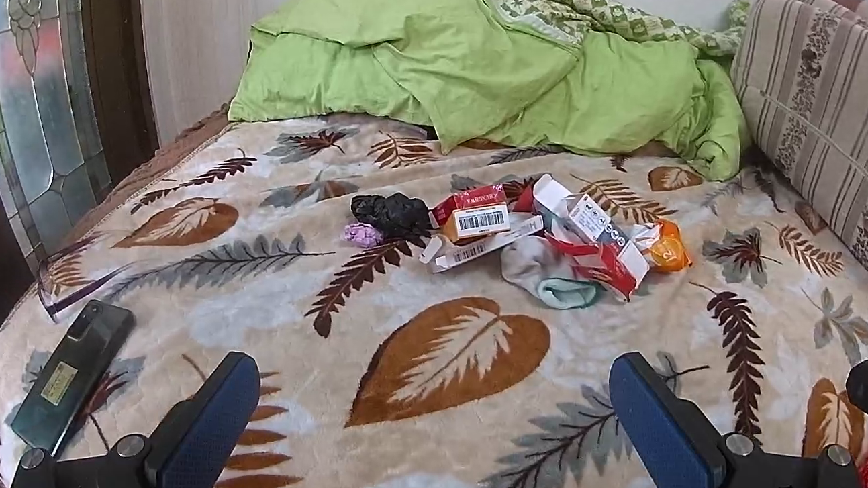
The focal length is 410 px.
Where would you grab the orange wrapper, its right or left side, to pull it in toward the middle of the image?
left

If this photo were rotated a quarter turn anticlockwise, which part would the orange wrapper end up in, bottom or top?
top

